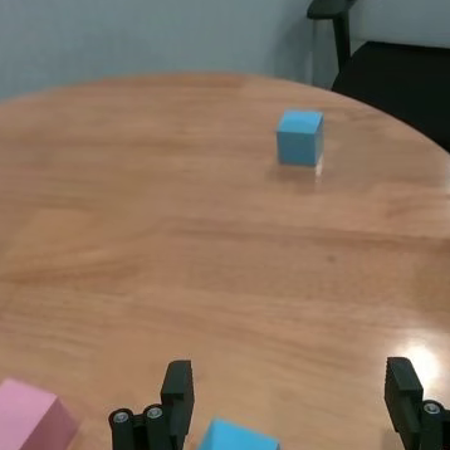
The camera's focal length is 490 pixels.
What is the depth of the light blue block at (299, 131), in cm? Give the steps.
Actual size ≈ 3.9 cm
Endpoints: (299, 112), (299, 164)
Size in the image = 164 - 112 = 52 px
Distance from the camera = focal length * actual size / size in the image = 490 * 3.9 / 52 = 36.8 cm
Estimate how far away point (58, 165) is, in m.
0.42
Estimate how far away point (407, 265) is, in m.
0.30
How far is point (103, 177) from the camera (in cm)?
39.7
